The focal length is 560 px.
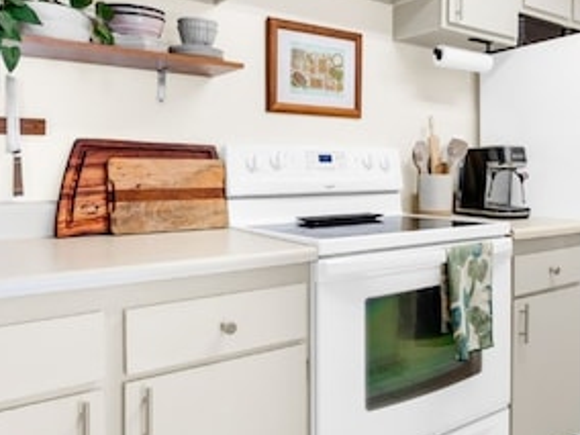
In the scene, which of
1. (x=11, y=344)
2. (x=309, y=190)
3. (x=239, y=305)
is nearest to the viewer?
(x=11, y=344)

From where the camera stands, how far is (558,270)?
203 cm

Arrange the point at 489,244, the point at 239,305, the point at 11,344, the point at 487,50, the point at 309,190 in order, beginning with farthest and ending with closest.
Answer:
the point at 487,50
the point at 309,190
the point at 489,244
the point at 239,305
the point at 11,344

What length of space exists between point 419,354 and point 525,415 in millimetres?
626

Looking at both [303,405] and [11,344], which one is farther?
[303,405]

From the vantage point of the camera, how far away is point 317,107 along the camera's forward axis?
7.14 feet

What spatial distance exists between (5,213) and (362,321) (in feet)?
3.39

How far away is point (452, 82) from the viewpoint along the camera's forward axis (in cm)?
256

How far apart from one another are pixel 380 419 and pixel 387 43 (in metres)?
1.54

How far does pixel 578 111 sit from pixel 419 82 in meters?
0.71

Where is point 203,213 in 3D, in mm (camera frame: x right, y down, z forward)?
(-261, -19, 1886)

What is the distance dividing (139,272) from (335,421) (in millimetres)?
655

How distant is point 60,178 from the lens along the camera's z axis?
5.90 feet

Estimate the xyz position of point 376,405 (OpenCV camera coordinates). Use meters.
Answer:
(0.25, 0.52, 1.59)

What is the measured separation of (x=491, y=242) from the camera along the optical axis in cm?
177

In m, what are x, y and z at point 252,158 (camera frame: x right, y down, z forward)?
(-0.12, -0.21, 1.98)

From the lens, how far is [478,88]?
2619 mm

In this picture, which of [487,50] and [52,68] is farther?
[487,50]

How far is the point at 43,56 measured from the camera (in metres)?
1.75

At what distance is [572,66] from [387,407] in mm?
1537

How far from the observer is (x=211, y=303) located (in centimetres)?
136

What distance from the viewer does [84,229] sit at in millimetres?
1773

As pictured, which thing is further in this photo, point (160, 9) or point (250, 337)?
point (160, 9)
